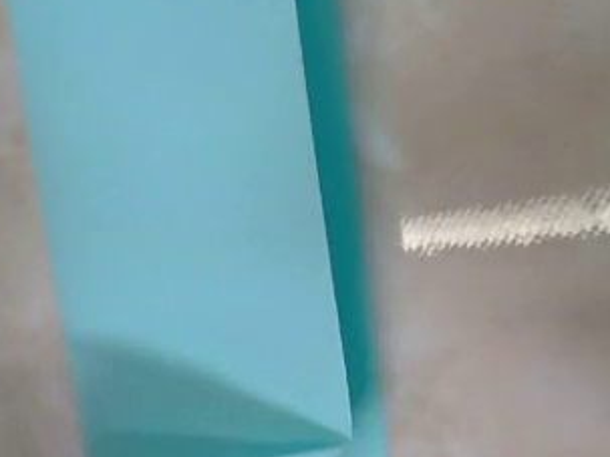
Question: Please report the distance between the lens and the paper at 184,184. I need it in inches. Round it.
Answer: 7 in

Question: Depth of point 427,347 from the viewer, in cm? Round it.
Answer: 13 cm

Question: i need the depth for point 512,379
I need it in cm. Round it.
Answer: 12 cm

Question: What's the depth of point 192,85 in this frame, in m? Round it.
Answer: 0.16 m

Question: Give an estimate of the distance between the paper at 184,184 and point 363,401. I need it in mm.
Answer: 58 mm

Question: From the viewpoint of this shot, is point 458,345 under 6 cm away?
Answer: no

